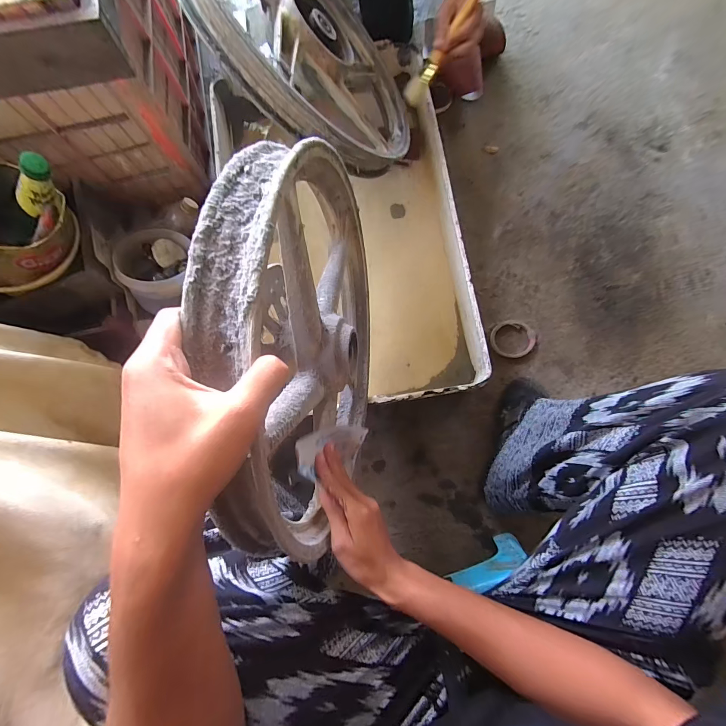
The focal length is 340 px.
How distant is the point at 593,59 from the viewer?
841 millimetres

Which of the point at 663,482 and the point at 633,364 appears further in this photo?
the point at 633,364

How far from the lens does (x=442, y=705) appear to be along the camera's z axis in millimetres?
365

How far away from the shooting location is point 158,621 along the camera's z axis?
0.183m

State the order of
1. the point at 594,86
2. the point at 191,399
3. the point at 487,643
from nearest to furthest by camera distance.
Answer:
the point at 191,399, the point at 487,643, the point at 594,86

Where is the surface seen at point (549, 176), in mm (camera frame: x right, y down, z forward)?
(434, -433, 799)

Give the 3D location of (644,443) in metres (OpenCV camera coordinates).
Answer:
(0.302, 0.087, 0.369)

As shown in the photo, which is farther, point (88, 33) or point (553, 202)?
point (553, 202)

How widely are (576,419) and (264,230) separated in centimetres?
50.0

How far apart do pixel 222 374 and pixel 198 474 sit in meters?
0.070

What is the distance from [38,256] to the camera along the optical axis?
570mm

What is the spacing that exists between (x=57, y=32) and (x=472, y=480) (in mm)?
953

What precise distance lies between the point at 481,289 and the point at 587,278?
23.4cm

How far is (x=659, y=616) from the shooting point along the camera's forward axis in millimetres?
329

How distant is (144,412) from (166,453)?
0.025 m

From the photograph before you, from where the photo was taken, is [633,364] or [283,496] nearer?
[283,496]

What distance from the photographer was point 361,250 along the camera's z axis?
56.8cm

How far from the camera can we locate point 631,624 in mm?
344

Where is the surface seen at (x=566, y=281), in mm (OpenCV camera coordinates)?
(454, -182, 766)

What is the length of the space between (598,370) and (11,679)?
0.991 meters

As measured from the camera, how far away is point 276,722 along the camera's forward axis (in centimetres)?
29.3

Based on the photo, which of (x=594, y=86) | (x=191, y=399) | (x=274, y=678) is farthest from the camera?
(x=594, y=86)

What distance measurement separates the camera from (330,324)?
0.398m
